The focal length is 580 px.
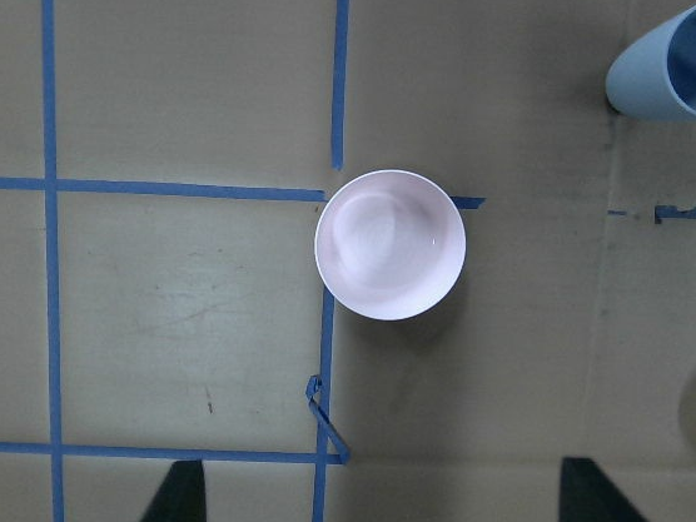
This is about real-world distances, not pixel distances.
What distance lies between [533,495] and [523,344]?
14.6 centimetres

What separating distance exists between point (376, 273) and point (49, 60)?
322 millimetres

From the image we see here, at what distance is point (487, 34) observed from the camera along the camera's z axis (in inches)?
18.72

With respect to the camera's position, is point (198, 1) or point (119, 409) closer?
point (198, 1)

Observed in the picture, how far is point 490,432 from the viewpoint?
0.531 m

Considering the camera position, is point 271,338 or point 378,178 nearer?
point 378,178

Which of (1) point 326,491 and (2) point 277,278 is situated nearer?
(2) point 277,278

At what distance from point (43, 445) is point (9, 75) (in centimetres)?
32.2

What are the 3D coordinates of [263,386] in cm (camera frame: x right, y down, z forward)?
(-7.5, 11.2, 51.8)

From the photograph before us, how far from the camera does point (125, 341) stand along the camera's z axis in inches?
19.99

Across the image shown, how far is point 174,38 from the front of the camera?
468 mm

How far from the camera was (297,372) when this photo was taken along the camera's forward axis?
20.34 inches

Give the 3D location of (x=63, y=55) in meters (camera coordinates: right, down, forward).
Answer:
(-0.233, -0.168, 0.468)

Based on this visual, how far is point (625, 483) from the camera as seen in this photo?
21.39 inches

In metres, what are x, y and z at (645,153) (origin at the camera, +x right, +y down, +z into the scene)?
(0.254, -0.092, 0.495)

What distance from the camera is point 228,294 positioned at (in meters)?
0.504

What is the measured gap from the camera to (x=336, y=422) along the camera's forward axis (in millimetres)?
525

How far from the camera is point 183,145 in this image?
19.00 inches

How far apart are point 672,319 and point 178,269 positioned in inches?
17.28

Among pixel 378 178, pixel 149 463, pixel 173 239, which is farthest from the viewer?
pixel 149 463

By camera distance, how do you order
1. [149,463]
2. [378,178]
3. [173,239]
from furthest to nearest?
[149,463], [173,239], [378,178]

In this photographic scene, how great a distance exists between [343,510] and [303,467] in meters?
0.056

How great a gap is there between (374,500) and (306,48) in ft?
1.331
